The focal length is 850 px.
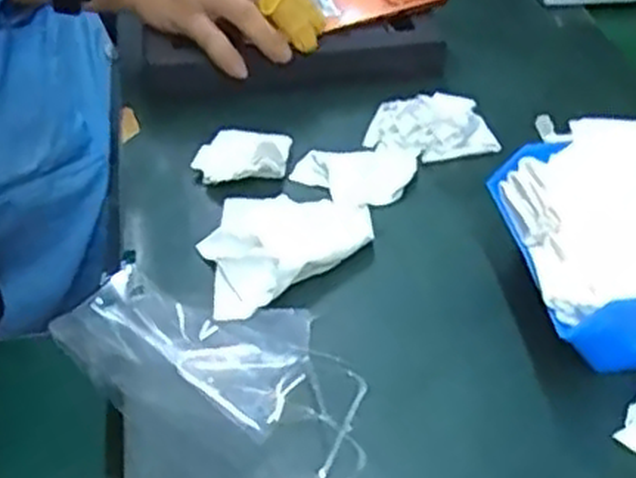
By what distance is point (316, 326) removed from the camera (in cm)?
46.7

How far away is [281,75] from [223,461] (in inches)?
11.79

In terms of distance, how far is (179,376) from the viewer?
444 millimetres

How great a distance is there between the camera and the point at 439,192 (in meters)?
0.558

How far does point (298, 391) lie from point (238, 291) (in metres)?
0.074

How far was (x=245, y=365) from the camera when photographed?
45.2 centimetres

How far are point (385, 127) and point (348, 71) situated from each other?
0.063 metres

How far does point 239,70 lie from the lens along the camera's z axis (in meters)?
0.604

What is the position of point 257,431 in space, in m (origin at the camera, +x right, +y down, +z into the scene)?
(-0.030, 0.096, 0.423)

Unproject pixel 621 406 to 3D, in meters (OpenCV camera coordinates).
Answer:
(0.151, 0.083, 0.431)

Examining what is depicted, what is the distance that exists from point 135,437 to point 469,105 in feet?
1.064

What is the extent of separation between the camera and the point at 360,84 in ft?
2.050

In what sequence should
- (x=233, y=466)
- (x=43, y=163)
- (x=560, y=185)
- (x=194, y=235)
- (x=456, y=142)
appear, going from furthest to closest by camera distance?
(x=43, y=163)
(x=456, y=142)
(x=194, y=235)
(x=560, y=185)
(x=233, y=466)

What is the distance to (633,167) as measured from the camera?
465 millimetres

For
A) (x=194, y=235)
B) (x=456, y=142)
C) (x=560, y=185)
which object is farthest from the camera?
(x=456, y=142)

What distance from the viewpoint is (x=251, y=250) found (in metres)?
0.482

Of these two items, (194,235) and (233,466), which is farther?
(194,235)

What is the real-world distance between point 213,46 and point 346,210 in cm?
16.0

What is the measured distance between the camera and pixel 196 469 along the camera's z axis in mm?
409

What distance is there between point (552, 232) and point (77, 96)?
1.774 feet

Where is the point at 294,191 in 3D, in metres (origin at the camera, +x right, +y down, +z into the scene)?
(-0.015, -0.031, 0.549)

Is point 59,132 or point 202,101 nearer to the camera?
point 202,101
